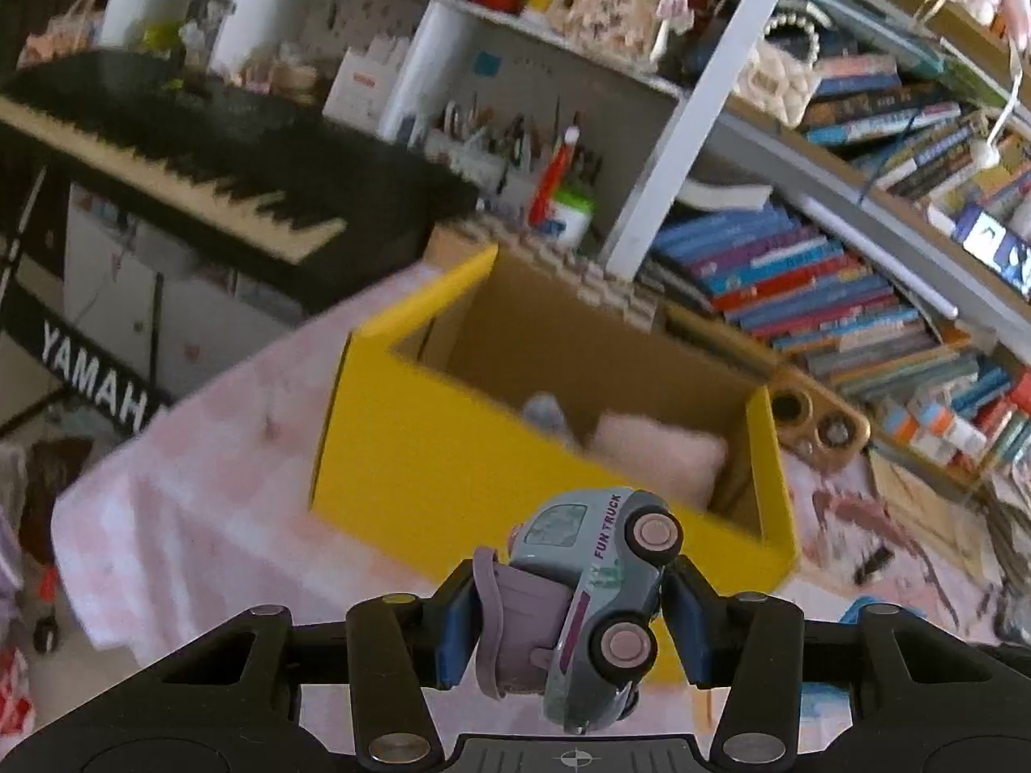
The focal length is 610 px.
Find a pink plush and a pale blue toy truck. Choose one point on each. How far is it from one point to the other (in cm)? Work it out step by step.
Pink plush: pixel (659, 454), depth ≈ 41.6 cm
Pale blue toy truck: pixel (602, 595), depth ≈ 12.1 cm
Difference in the image plane ≈ 5.2 cm
Depth difference = 41.6 - 12.1 = 29.5 cm
Distance = sqrt(difference in the image plane^2 + depth difference^2) = sqrt(5.2^2 + 29.5^2) = 30.0 cm
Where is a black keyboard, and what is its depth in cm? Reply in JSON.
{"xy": [173, 150], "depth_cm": 57.6}
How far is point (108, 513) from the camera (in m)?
0.284
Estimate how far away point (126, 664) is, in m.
0.752
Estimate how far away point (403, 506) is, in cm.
29.5
